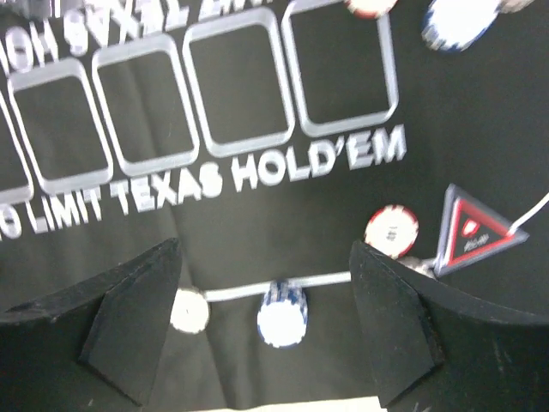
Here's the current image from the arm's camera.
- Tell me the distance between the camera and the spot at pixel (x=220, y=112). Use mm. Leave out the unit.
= 267
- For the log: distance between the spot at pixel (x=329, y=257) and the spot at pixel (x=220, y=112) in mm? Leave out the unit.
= 151
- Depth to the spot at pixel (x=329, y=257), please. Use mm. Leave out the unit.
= 288
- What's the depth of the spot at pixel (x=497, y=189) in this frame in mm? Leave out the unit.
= 261
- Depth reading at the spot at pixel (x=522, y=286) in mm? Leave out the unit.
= 278
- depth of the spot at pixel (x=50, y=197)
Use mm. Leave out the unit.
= 299
